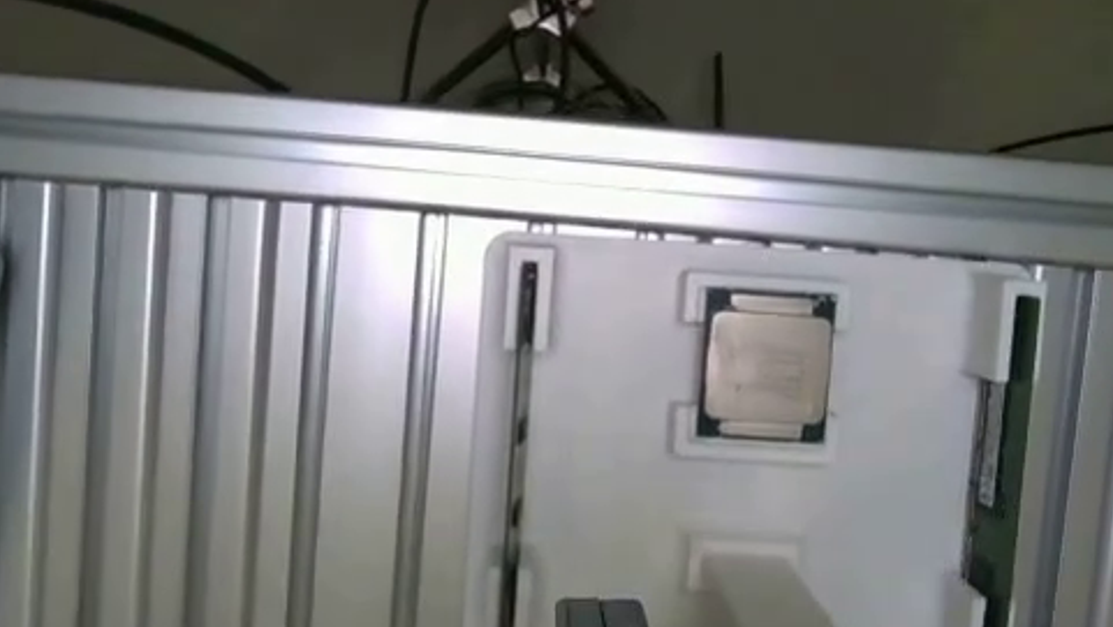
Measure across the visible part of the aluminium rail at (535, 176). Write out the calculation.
True size ~ 3.5 cm
Endpoints: (532, 216), (540, 121)
Size in the image = sqrt((540 - 532)**2 + (216 - 121)**2) = 95 px
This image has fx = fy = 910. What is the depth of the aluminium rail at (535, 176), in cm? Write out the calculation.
Depth = focal length * true size / size in the image = 910 * 3.5 / 95 = 33.5 cm
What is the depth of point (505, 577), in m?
0.313
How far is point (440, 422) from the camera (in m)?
0.337
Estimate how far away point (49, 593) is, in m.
0.339
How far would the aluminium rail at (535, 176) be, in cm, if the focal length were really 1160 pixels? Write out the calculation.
Depth = focal length * true size / size in the image = 1160 * 3.5 / 95 = 42.7 cm
